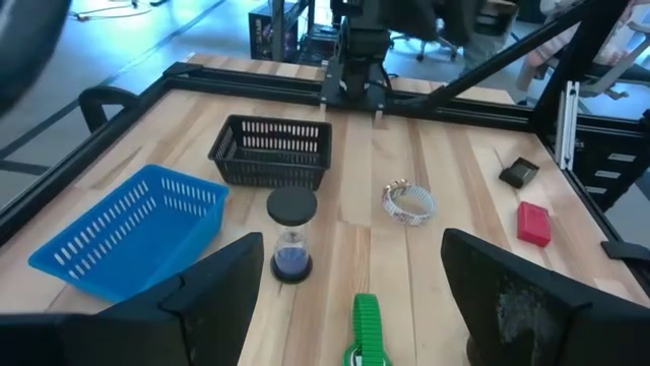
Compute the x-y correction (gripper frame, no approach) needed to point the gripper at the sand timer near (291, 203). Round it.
4 cm to the left, 6 cm down
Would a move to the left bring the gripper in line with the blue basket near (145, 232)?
yes
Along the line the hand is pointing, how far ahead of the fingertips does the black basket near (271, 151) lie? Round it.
40 cm
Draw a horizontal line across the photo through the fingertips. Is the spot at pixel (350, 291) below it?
yes
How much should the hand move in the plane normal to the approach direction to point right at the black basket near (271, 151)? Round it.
10 cm to the left, 7 cm down
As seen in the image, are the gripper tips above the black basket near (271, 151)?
no
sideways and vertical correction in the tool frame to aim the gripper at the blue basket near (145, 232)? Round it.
22 cm to the left, 12 cm down
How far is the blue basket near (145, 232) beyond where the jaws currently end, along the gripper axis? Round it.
24 cm
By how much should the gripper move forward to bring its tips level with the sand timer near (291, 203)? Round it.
18 cm
